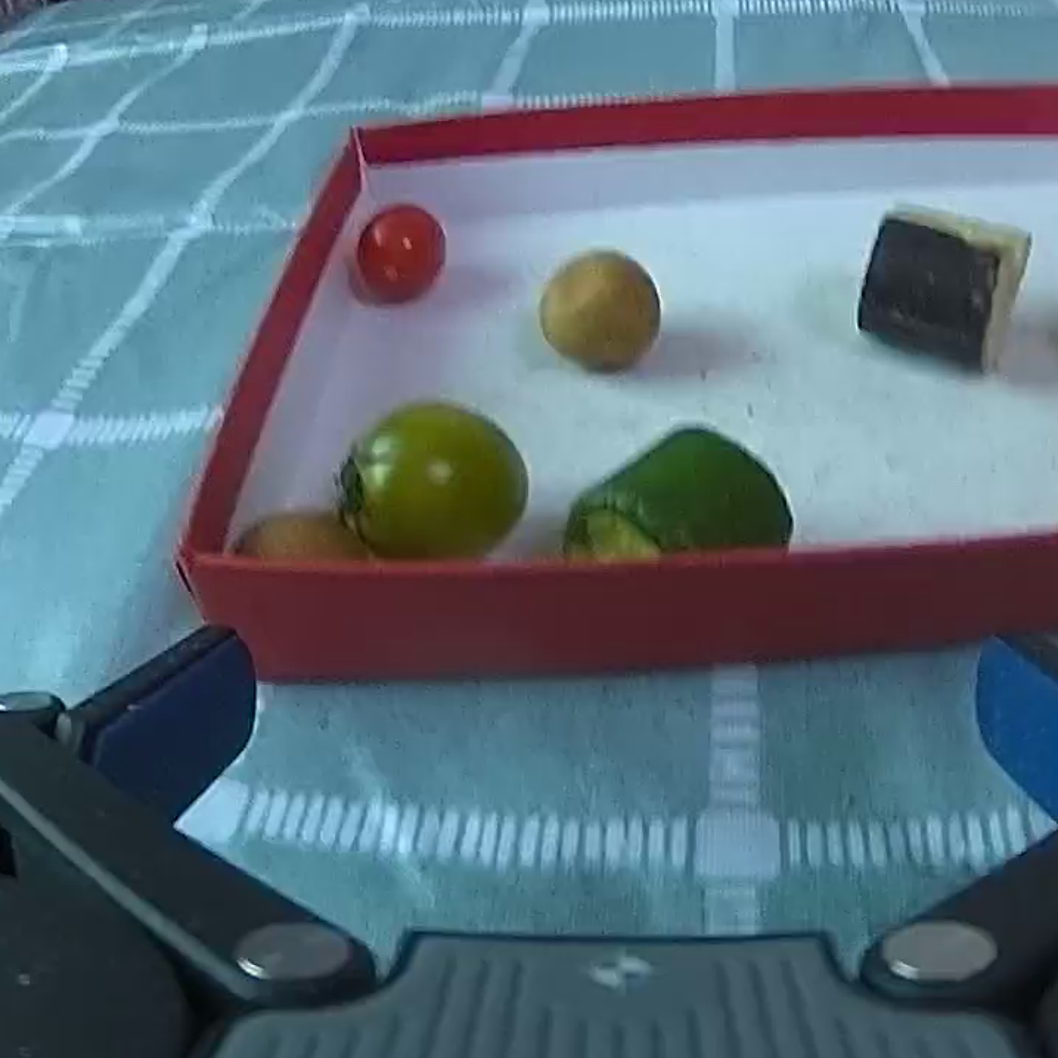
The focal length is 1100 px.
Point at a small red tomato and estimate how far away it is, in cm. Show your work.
Pixel: (400, 256)
Opposite edges: (397, 204), (397, 304)
Apparent size = 304 - 204 = 100 px
Physical size ~ 2.9 cm
Distance from the camera = focal length * physical size / apparent size = 1100 * 2.9 / 100 = 31.9 cm
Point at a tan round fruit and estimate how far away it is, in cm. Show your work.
Pixel: (599, 312)
Opposite edges: (549, 277), (654, 344)
Apparent size = sqrt((654 - 549)**2 + (344 - 277)**2) = 125 px
Physical size ~ 3.0 cm
Distance from the camera = focal length * physical size / apparent size = 1100 * 3.0 / 125 = 26.4 cm
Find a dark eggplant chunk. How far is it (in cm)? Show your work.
Pixel: (942, 289)
Opposite edges: (866, 270), (1016, 307)
Apparent size = sqrt((1016 - 866)**2 + (307 - 270)**2) = 154 px
Physical size ~ 3.8 cm
Distance from the camera = focal length * physical size / apparent size = 1100 * 3.8 / 154 = 27.1 cm
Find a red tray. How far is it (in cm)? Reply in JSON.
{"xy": [887, 595], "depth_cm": 18.4}
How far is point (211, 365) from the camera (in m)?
0.296
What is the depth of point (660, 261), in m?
0.322
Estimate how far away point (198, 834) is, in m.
0.172
